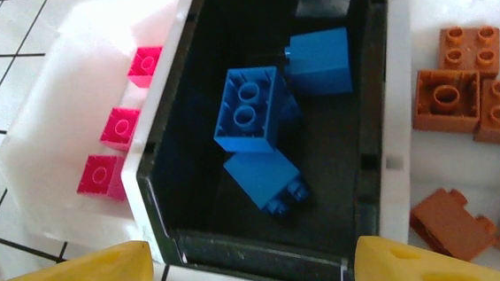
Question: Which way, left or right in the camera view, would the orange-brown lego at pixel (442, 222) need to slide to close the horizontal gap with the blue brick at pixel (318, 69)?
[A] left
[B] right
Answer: A

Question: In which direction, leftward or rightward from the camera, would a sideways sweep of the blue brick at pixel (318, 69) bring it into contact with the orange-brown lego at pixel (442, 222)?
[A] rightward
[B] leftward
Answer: A

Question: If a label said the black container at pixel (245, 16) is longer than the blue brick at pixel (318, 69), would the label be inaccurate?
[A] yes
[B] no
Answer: B

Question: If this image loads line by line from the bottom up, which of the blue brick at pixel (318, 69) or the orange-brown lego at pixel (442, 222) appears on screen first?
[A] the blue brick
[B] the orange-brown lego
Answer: B

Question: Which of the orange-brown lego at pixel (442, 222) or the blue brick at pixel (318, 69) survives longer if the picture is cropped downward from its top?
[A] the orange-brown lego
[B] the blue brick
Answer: A

